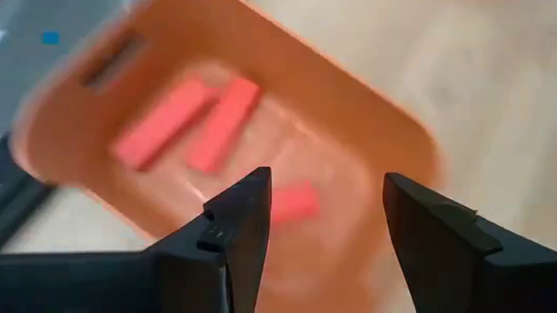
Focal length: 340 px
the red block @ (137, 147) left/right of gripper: left
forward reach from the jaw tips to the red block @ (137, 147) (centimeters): 11.9
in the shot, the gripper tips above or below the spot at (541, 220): above
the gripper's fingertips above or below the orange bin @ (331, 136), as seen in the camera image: below
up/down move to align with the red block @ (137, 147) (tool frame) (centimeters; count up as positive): -3.7
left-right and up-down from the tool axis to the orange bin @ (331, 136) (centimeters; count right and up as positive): (0.9, -4.0)
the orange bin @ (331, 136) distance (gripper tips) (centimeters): 15.5
